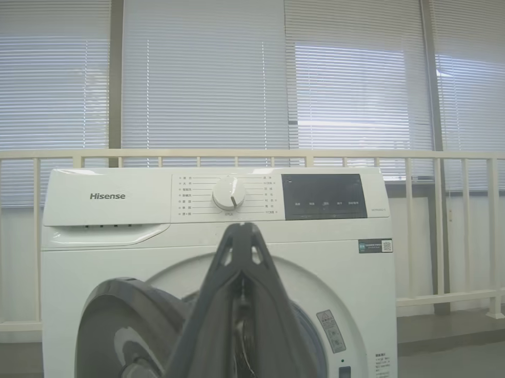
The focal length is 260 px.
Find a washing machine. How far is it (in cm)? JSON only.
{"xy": [123, 246], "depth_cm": 38.9}
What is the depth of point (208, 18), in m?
1.381
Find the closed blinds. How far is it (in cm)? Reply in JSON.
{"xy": [208, 78], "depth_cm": 137.4}
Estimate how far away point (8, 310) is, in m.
1.057
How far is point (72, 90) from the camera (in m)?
1.260
